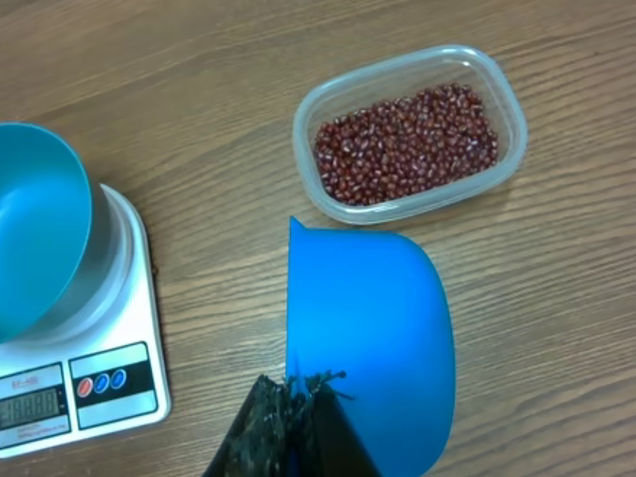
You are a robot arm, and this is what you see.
If the scale near [71, 379] stays put, which way does the bowl near [397, 77] go to reach it, right or left? left
For grasp planning: is the width of the bowl near [397, 77] less than 200 mm? (yes/no) yes
To reach the scale near [71, 379], which vertical direction in the picture must the bowl near [397, 77] travel? down
